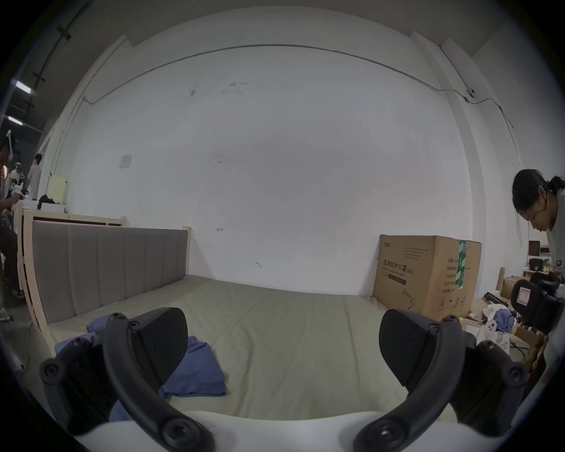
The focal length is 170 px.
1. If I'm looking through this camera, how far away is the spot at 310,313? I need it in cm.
84.2
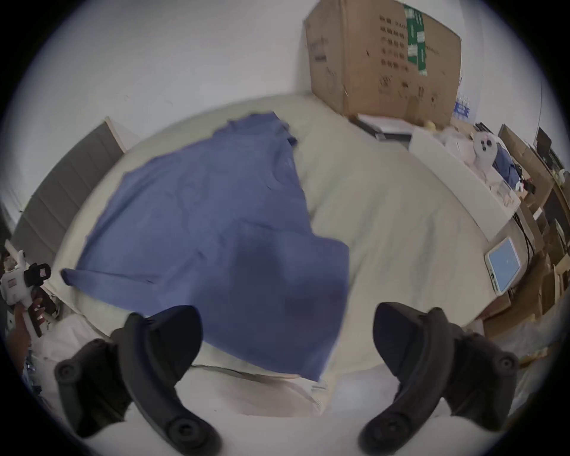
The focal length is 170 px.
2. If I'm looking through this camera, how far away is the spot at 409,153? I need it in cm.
30.4
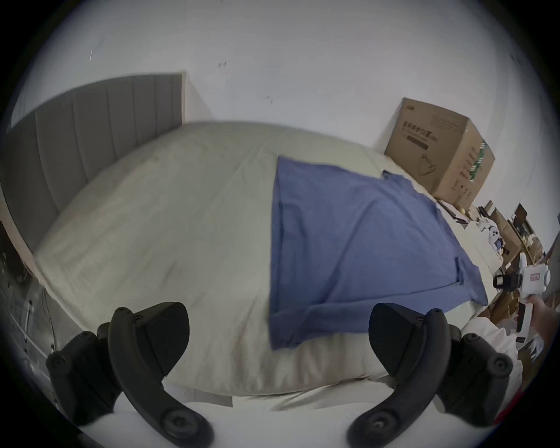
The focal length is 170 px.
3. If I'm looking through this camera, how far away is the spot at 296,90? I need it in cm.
81.1
